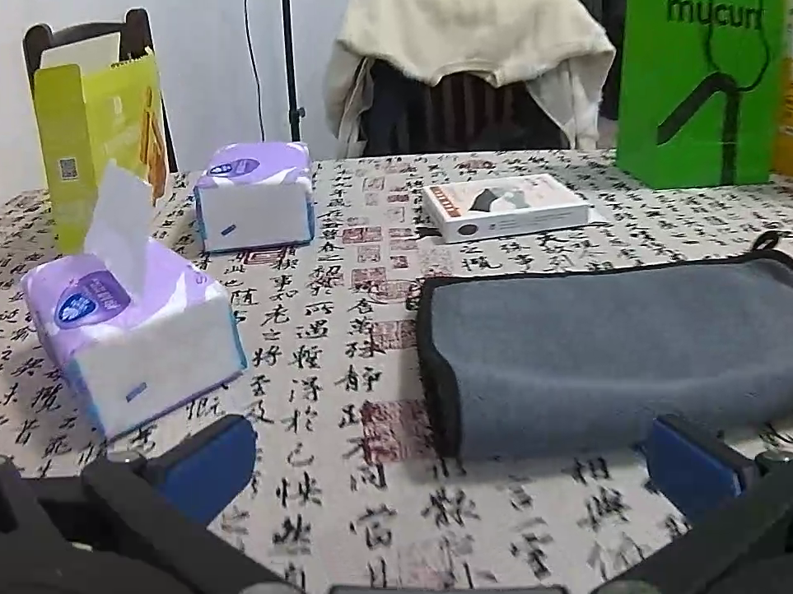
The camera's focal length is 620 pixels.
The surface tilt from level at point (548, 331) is 2 degrees.
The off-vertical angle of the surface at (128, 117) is 2 degrees.
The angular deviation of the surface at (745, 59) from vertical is 1 degree.
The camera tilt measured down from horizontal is 28 degrees.
